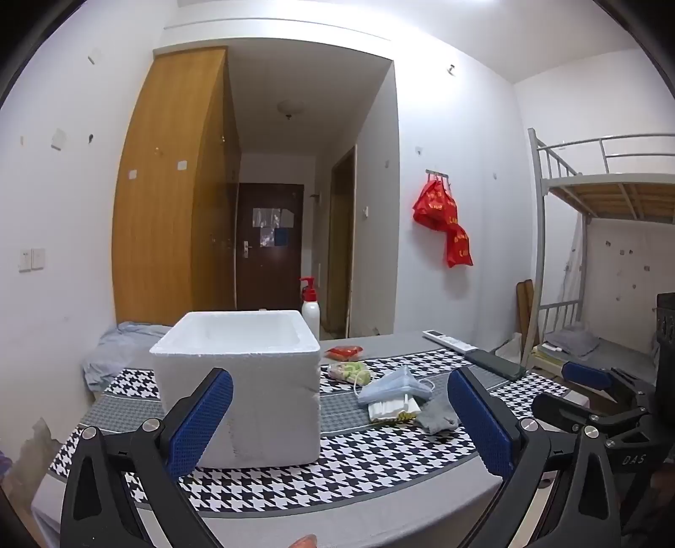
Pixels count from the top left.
Q1. camera to point (409, 141) distance pls
Give it in feet. A rough figure will do. Tell me briefly.
A1. About 5 ft.

Q2. In terms of distance from the camera, does point (390, 439) exceed point (122, 358)? Yes or no?
A2. no

Q3. Distance between point (351, 299) and point (533, 382) please
Give it in feet. A rough figure will do. Tell me briefly.
A3. Roughly 7 ft.

Q4. I want the depth gap: how far behind point (533, 382) is point (165, 282), in feet? A rough figure will do. Tell me briefly.
A4. About 3 ft.

Q5. Find the distance between point (203, 230) and the camera. Give it in feet. A rough figure will do. Tell me briefly.
A5. Estimated at 5 ft.

Q6. Give the depth of point (351, 299) relative to the camera. Give it in feet. A rough figure will do. Tell me briefly.
A6. It's 8 ft away.

